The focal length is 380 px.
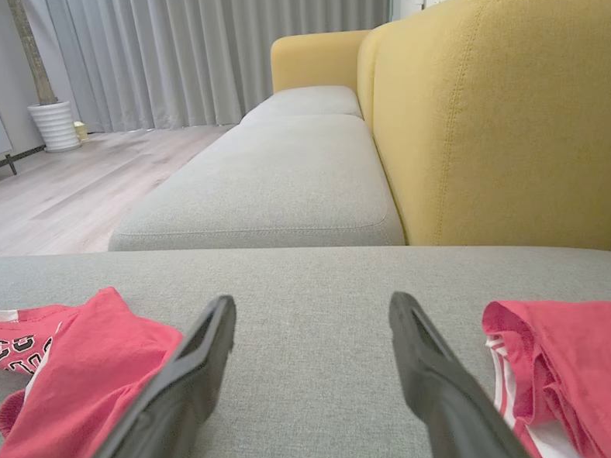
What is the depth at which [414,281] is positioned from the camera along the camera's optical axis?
407mm

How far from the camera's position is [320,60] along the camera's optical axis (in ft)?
9.241

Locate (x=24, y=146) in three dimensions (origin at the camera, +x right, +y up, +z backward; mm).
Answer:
(-2349, 692, -3233)

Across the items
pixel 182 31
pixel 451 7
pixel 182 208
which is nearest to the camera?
pixel 451 7

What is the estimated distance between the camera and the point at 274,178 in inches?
32.33

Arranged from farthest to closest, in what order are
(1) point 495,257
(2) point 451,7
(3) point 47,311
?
(2) point 451,7
(1) point 495,257
(3) point 47,311

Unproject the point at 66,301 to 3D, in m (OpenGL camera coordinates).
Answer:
(-0.265, -0.080, -0.413)

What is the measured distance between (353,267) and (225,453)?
0.847 feet

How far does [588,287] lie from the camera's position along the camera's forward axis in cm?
38.8

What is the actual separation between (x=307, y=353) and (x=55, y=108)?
3.753m

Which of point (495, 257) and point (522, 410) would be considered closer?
point (522, 410)

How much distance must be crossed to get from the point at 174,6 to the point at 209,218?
361.8 cm

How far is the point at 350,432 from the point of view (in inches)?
9.49

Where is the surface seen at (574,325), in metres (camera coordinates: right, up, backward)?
(0.184, -0.066, -0.249)

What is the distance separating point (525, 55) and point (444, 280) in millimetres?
312

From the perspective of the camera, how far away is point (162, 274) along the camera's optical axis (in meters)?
0.458

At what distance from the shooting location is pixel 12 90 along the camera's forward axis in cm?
315.8

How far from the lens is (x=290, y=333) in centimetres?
33.1

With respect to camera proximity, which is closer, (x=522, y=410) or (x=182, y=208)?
(x=522, y=410)

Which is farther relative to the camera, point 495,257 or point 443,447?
point 495,257

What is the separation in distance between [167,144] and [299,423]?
130.54 inches

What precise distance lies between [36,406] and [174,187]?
686 millimetres

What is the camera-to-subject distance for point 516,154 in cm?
53.6
